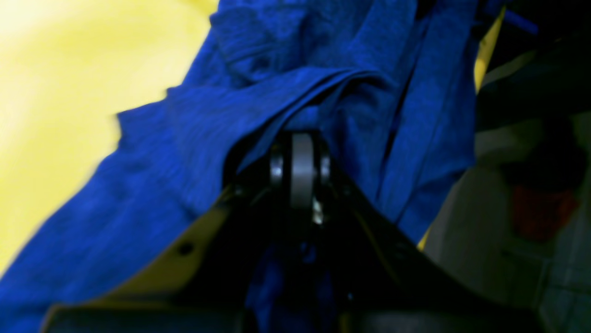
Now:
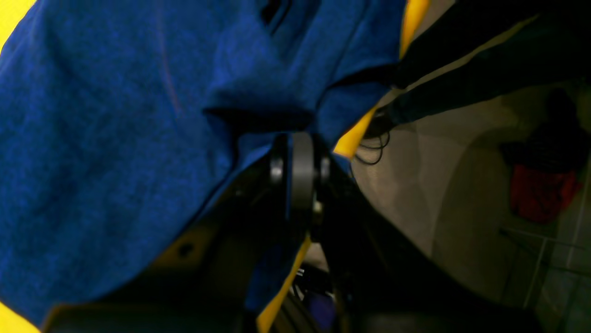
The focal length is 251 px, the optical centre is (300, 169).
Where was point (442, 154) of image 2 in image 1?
hidden
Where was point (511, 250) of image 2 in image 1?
[512, 269]
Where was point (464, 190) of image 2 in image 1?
[467, 210]
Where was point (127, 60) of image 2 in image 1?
hidden
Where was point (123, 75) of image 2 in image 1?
hidden
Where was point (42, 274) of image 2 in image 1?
out of view
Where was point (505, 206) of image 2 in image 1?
[505, 225]
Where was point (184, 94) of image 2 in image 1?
hidden
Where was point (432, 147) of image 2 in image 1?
hidden
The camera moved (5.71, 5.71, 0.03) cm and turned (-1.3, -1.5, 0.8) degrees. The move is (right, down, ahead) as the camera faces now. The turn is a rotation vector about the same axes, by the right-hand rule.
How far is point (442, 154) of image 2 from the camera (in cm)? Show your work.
Same point in image 1: hidden, so can't triangulate
Estimated depth ~ 116.4 cm
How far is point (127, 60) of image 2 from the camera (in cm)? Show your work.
Same point in image 1: hidden, so can't triangulate
Estimated depth ~ 11.1 cm
